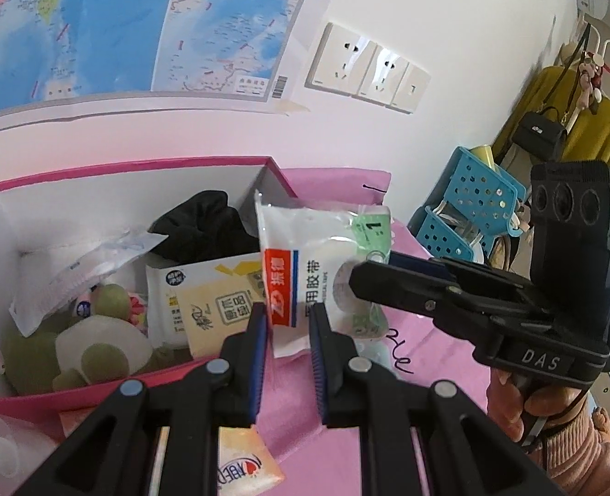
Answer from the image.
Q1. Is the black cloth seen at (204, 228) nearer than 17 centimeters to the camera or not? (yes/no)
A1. no

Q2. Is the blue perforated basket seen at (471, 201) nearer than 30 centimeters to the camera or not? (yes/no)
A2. no

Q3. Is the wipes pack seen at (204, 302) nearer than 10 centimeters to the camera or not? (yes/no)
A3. no

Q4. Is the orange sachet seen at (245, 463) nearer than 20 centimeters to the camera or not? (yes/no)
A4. yes

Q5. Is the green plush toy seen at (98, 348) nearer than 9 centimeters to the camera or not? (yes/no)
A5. no

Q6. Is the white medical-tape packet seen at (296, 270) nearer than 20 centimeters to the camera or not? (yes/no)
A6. yes

